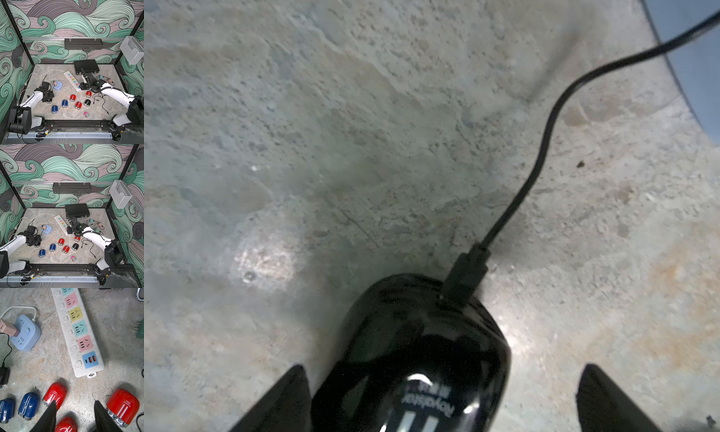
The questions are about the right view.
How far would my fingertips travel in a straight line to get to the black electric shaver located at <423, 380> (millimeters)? It's 12mm.
